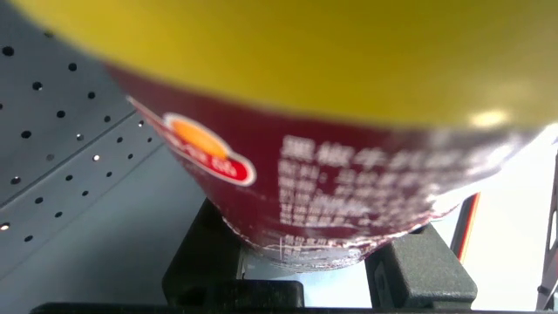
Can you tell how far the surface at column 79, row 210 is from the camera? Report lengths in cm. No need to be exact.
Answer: 25 centimetres
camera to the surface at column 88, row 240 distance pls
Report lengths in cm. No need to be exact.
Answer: 24 centimetres
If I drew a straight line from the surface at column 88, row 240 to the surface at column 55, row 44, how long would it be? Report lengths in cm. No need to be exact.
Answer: 15 centimetres
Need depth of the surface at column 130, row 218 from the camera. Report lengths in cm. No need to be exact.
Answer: 25 centimetres
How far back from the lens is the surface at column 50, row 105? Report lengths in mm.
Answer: 197 millimetres
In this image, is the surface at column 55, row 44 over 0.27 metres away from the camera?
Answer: no
